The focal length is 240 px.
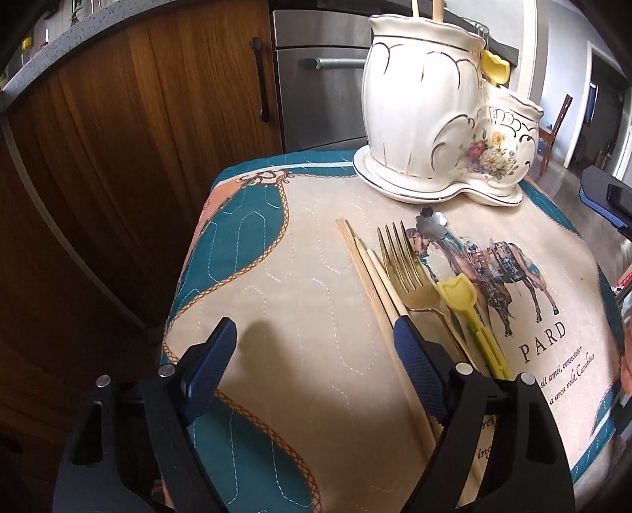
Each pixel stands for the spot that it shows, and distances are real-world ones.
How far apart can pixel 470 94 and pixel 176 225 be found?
0.467 m

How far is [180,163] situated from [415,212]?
35.5 cm

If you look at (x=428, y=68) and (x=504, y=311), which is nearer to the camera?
(x=428, y=68)

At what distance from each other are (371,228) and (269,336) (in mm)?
104

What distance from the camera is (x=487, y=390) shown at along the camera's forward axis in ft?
0.176

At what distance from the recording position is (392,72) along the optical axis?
0.111m

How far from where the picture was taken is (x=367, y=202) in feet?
0.631

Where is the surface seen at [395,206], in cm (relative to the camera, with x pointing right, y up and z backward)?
(6.8, 4.3, -18.9)

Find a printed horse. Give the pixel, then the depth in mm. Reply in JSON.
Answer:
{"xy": [508, 272], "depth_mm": 142}

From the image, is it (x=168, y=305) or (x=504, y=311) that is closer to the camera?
(x=504, y=311)

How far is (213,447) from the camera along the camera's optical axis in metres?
0.082

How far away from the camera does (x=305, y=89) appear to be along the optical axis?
1.149ft

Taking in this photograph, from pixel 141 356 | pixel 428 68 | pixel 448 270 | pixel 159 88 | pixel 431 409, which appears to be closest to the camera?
pixel 431 409

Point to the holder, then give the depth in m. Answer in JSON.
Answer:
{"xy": [435, 118], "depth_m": 0.117}

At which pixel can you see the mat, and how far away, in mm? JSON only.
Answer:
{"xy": [316, 394], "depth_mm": 103}

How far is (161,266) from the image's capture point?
43.8 cm

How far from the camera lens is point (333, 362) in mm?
114

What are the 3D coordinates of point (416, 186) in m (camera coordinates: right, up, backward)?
(0.079, 0.056, -0.169)

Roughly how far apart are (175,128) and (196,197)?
0.440ft

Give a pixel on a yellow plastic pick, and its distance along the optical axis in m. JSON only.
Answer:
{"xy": [466, 304], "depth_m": 0.125}

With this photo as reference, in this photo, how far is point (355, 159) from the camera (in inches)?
7.86
